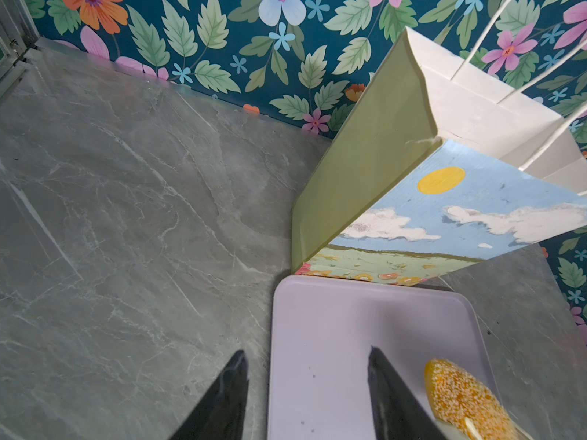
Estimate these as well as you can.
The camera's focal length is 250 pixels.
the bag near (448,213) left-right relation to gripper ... right
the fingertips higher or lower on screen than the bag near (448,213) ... lower
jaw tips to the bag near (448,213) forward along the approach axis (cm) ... 13
